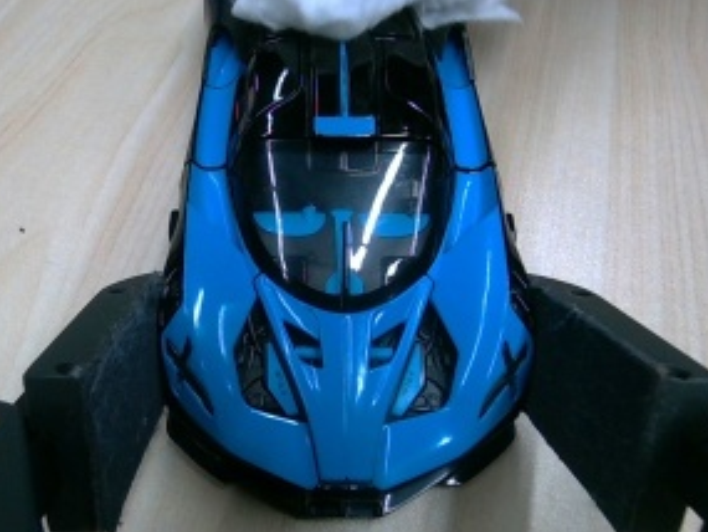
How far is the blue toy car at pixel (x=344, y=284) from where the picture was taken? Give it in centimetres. approx. 8.7 centimetres
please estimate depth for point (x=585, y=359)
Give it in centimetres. approx. 7.8 centimetres
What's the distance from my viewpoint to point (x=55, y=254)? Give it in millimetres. approx. 123 millimetres
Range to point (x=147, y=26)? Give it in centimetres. approx. 16.3 centimetres
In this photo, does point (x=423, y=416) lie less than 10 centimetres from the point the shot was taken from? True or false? true
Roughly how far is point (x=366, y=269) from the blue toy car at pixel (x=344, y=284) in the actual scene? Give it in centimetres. approx. 0.4 centimetres
